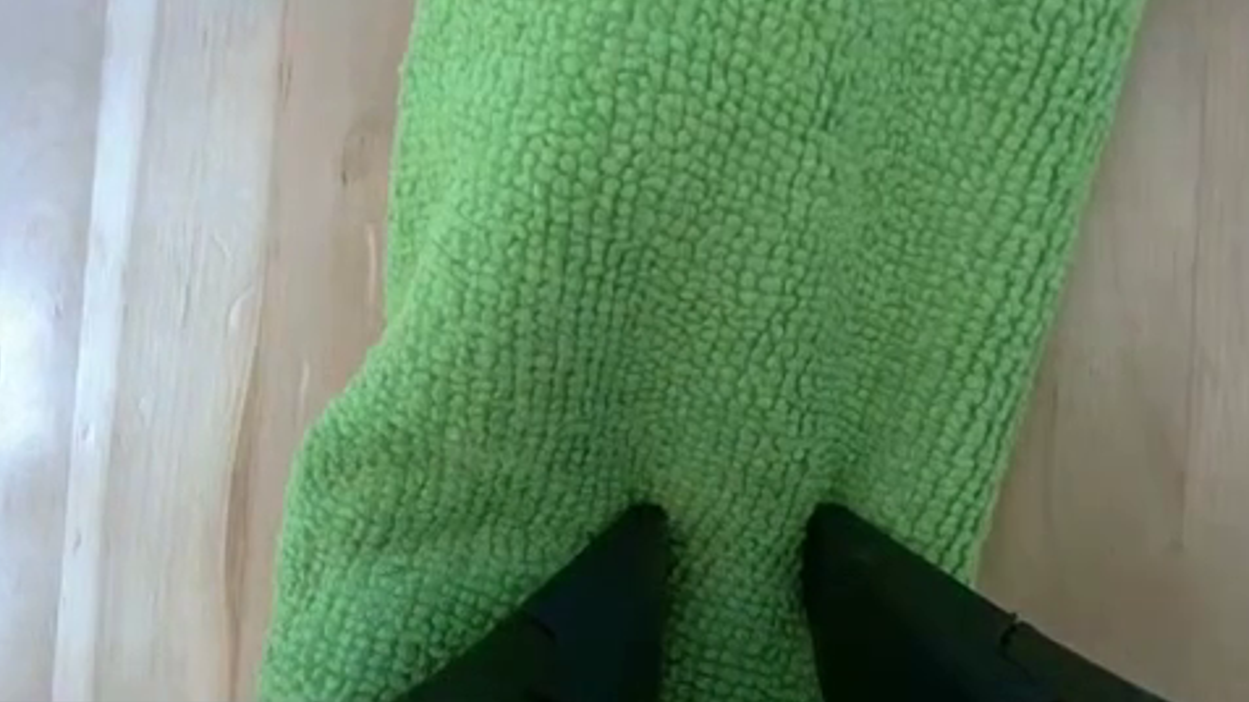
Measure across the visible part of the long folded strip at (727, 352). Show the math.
Actual size ≈ 8.4 cm
Edges: (388, 262), (1013, 428)
Apparent size = √((1013 − 388)² + (428 − 262)²) = 647 px
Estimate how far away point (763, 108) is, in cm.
9.8
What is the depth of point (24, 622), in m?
0.16
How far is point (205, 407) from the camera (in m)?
0.15
